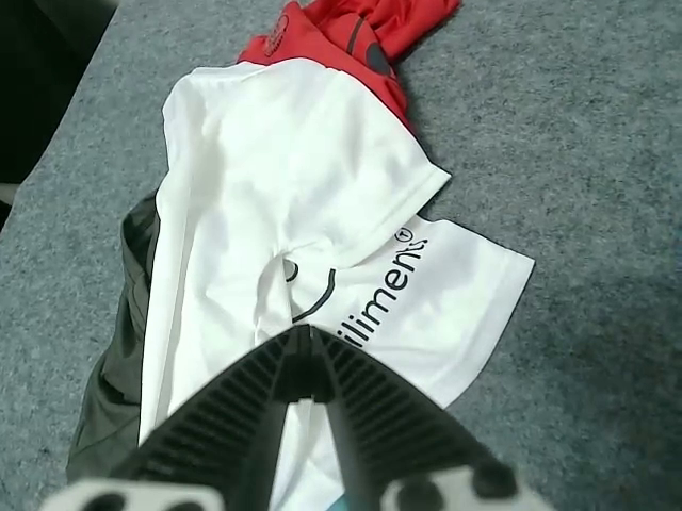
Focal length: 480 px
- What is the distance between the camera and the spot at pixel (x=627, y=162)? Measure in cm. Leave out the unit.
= 28.6
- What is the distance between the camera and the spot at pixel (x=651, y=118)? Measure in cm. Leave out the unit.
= 29.2
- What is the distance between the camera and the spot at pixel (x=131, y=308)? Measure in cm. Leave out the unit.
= 31.5
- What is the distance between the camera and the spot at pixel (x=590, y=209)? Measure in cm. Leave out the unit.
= 28.1
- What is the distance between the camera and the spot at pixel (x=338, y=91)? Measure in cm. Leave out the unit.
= 31.4
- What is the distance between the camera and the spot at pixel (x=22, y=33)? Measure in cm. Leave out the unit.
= 56.8
